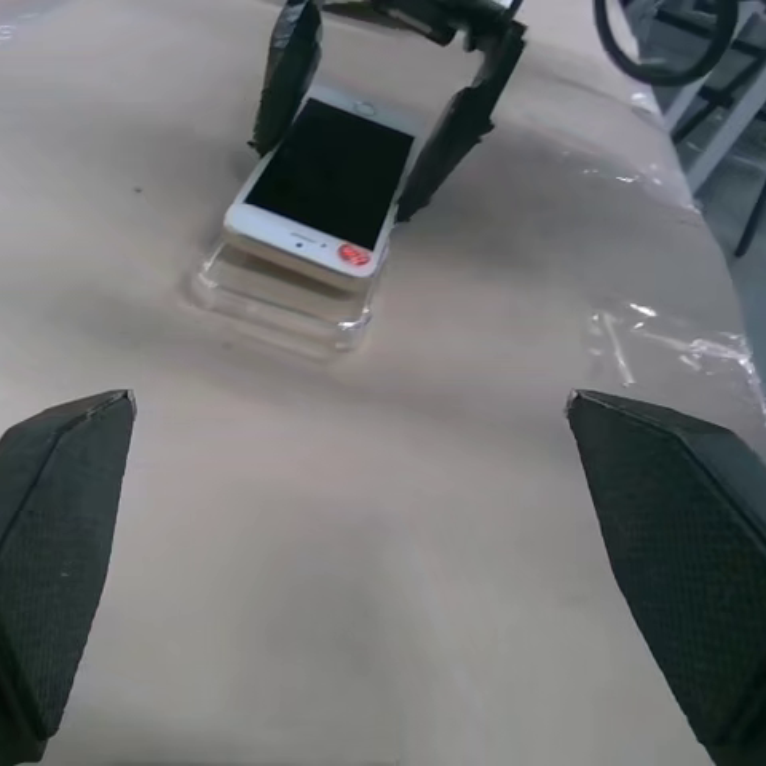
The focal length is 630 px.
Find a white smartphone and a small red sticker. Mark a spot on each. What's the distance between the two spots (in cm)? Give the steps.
White smartphone: at (316, 203), depth ≈ 22.6 cm
Small red sticker: at (355, 256), depth ≈ 21.2 cm
Offset in the image plane ≈ 2.5 cm
Depth offset = 22.6 − 21.2 = 1.4 cm
Total distance = √(offset in the image plane² + depth offset²) = √(2.5² + 1.4²) = 2.9 cm
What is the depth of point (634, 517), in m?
0.081
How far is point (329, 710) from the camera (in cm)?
12.4
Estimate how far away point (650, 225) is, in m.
0.292
